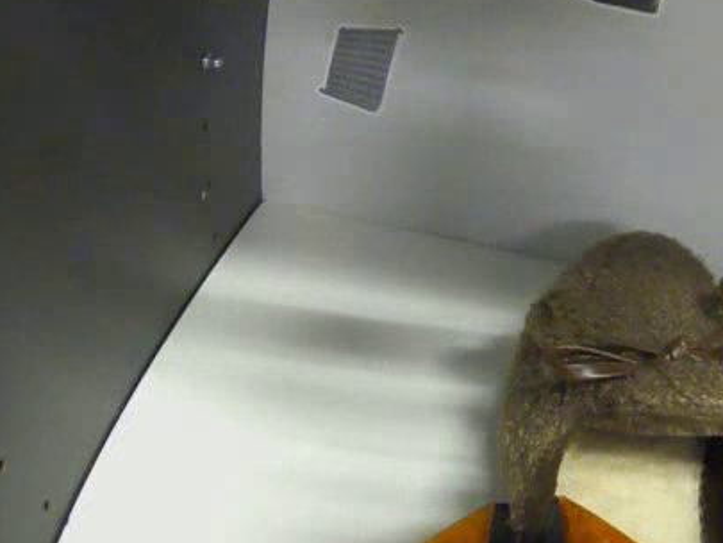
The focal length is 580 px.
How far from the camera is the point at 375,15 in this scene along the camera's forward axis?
0.235 metres

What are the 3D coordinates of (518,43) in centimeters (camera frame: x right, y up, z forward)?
(6.4, 11.4, 22.5)

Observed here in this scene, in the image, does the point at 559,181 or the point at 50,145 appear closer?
the point at 50,145

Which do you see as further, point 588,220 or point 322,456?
point 588,220

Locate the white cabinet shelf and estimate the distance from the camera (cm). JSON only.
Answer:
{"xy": [277, 443], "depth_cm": 21.4}

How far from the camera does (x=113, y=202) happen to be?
18.7 cm

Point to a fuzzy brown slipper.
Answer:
(654, 388)

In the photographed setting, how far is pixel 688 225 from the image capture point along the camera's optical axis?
26.6 centimetres

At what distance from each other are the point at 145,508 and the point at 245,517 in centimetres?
3.8

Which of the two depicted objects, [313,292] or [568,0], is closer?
[568,0]

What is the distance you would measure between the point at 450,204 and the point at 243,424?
0.165 m

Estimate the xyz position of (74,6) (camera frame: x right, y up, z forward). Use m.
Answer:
(-0.087, 0.079, 0.130)

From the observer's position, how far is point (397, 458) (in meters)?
0.215

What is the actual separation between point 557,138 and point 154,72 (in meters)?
0.184

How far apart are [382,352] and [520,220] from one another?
0.367ft

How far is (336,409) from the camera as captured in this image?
23.0 cm

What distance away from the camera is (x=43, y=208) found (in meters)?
0.150

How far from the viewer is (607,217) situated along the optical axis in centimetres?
27.7

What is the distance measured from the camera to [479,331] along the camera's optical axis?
0.874 ft
